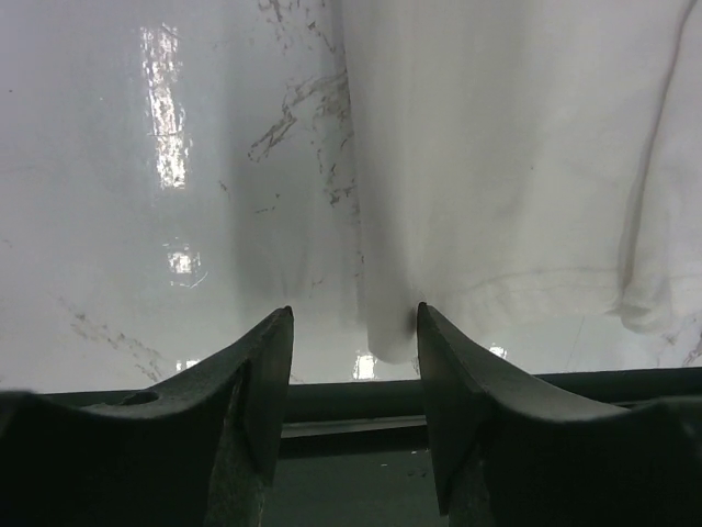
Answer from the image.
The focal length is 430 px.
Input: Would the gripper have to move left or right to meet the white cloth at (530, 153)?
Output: right
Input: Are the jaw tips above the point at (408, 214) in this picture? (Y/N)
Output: N
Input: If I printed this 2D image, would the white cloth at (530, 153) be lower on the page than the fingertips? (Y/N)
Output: N
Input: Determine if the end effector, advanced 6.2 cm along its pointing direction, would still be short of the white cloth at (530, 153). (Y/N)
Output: N
